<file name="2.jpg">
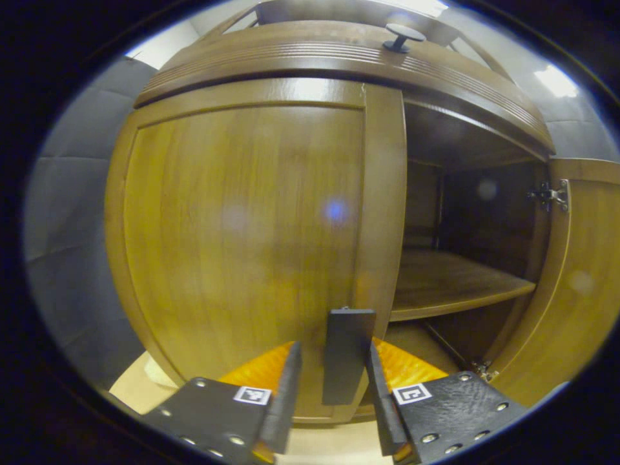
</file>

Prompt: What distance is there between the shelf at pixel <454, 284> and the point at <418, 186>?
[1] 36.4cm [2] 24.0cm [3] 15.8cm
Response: [1] 36.4cm

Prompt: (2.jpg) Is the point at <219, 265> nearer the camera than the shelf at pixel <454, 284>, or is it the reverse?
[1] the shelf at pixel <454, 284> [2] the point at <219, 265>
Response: [2] the point at <219, 265>

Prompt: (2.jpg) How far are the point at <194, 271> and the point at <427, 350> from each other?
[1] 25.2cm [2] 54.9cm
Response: [2] 54.9cm

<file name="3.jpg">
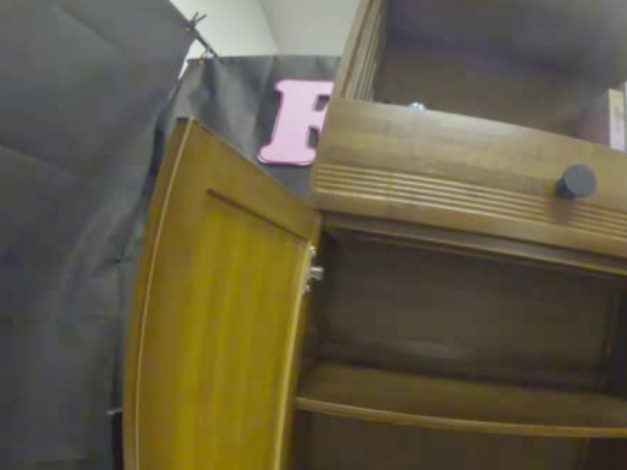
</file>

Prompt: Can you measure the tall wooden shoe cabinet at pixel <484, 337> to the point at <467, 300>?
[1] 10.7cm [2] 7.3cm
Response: [2] 7.3cm

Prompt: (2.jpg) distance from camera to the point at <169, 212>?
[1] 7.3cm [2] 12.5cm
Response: [2] 12.5cm

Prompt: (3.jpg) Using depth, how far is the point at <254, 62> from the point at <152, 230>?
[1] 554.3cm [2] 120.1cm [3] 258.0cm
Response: [2] 120.1cm

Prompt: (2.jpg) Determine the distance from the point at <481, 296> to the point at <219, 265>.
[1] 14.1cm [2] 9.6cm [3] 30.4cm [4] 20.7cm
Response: [3] 30.4cm

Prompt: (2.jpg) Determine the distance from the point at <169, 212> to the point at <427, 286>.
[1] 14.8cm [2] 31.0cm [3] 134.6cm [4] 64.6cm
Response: [2] 31.0cm

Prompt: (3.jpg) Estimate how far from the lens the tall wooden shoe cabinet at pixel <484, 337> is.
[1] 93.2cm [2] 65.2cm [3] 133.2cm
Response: [2] 65.2cm

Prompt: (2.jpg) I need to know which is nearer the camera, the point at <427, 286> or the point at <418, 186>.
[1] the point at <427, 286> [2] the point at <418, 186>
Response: [1] the point at <427, 286>

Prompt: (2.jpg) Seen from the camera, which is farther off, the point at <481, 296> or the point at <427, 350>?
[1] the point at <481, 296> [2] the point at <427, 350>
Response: [2] the point at <427, 350>

